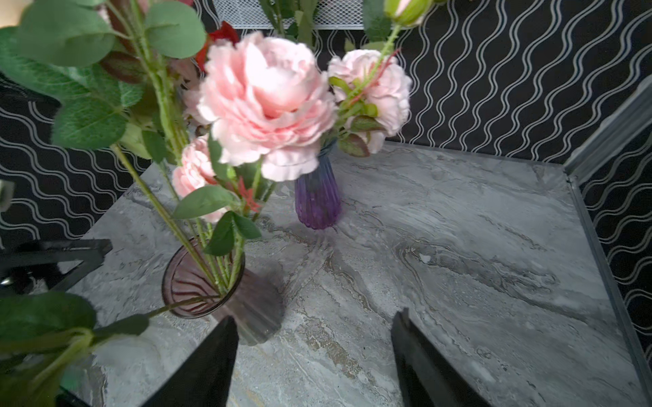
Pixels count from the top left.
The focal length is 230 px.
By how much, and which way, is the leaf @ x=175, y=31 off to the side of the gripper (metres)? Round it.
0.10 to the left
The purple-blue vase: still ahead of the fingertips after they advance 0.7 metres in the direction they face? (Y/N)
N
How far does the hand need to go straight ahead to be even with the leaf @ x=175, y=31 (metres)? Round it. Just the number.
0.12
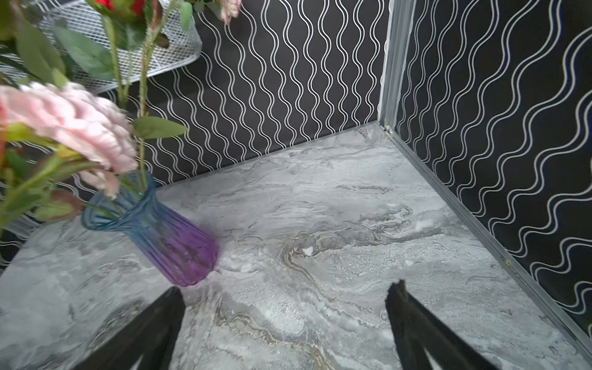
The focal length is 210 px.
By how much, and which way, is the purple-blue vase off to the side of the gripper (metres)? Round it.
0.20 to the left
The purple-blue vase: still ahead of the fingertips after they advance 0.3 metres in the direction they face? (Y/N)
N
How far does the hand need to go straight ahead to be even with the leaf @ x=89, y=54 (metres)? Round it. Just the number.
0.15
